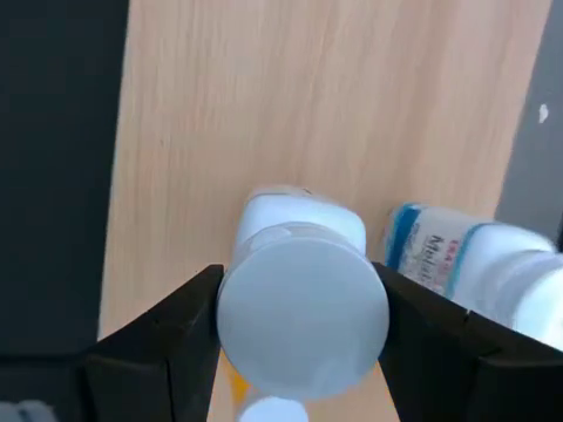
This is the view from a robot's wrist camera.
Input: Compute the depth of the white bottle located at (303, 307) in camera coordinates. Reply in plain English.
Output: Roughly 3.3in.
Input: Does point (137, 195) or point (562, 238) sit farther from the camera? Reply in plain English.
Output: My answer is point (562, 238).
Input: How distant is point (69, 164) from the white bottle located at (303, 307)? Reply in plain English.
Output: Close to 6.6in.
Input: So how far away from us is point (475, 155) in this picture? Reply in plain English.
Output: I'd estimate 7.8in.
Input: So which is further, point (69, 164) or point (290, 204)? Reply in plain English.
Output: point (69, 164)
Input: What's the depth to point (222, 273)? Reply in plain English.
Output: About 3.8in from the camera.
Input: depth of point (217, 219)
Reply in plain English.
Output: It's about 6.8in away.
